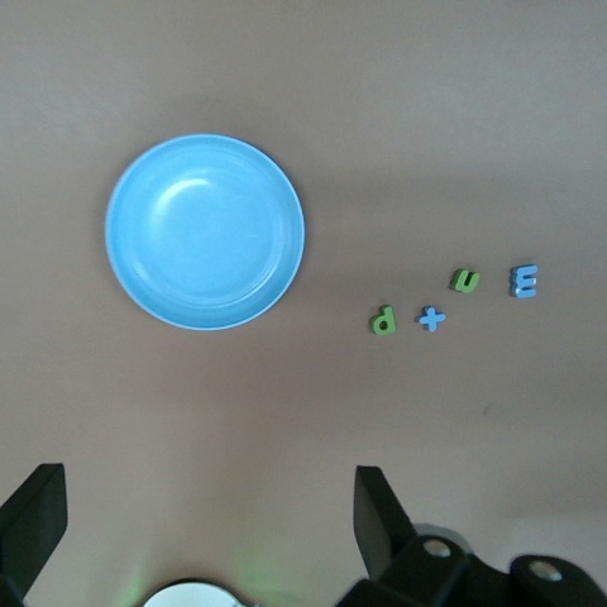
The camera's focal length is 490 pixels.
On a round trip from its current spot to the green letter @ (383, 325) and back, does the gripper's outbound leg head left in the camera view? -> no
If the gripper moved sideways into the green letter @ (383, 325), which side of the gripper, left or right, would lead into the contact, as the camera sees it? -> right
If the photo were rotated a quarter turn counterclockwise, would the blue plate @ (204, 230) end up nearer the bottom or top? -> bottom
